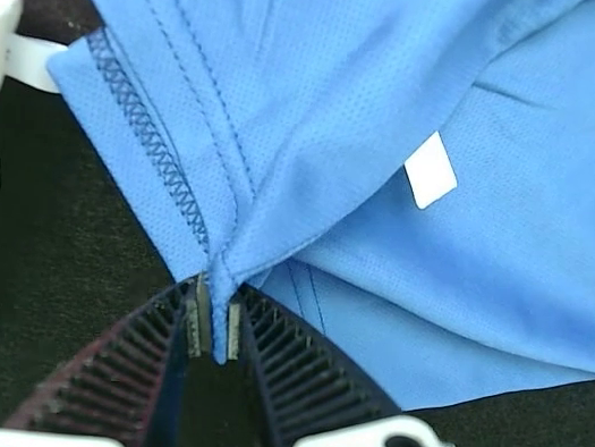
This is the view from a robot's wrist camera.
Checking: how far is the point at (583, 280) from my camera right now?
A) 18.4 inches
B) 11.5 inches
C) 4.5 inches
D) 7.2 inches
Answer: D
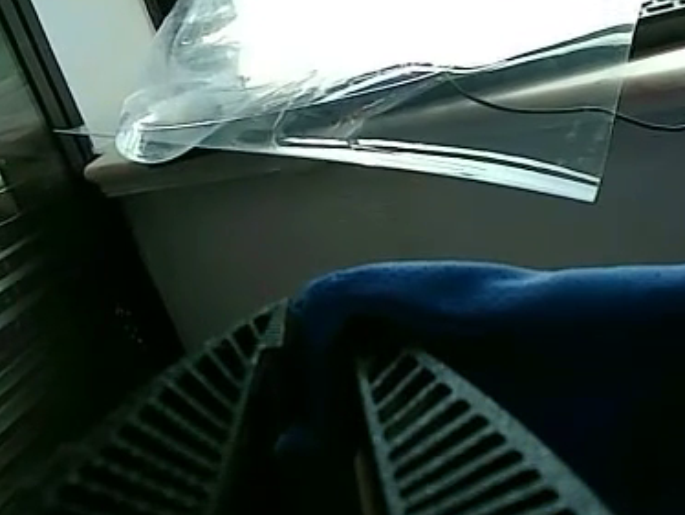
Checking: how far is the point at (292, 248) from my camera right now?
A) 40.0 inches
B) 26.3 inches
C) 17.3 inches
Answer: B
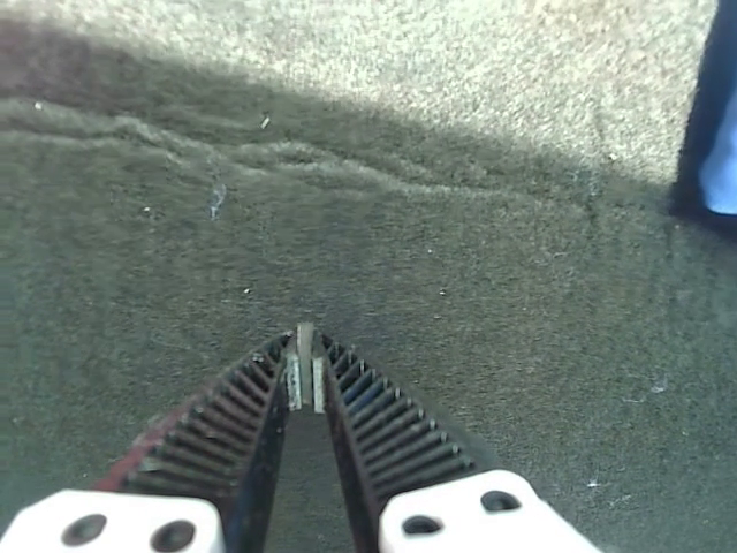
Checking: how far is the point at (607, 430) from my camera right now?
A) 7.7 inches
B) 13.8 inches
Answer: A
